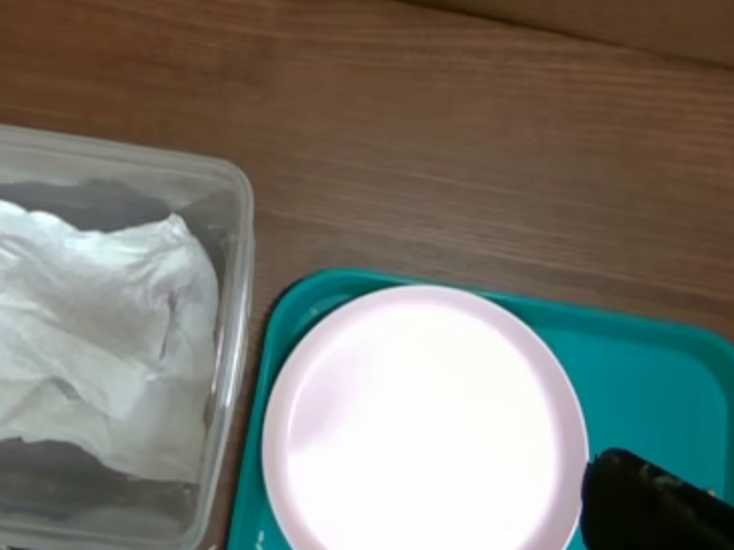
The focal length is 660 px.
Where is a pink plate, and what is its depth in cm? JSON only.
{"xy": [426, 426], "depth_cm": 39.5}
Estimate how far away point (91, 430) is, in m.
0.376
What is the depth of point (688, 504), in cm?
7.4
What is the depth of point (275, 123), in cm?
43.3
